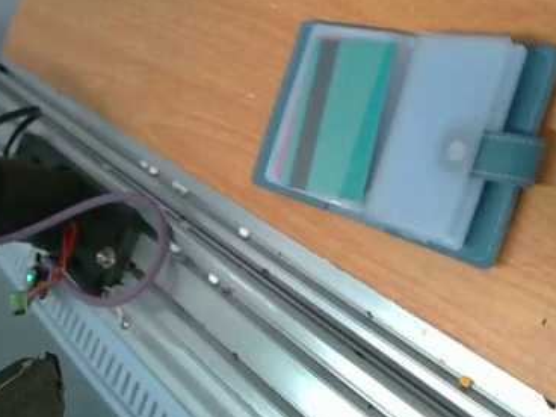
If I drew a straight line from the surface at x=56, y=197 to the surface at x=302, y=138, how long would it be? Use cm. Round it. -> It comes to 22 cm.
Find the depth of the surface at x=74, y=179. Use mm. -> I'd estimate 470 mm.
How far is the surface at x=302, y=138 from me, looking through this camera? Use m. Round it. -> Close to 0.33 m.
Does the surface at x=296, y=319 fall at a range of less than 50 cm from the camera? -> Yes.
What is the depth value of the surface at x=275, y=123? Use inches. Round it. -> Roughly 14 in from the viewpoint.
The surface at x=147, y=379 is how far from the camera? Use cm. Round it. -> About 40 cm.
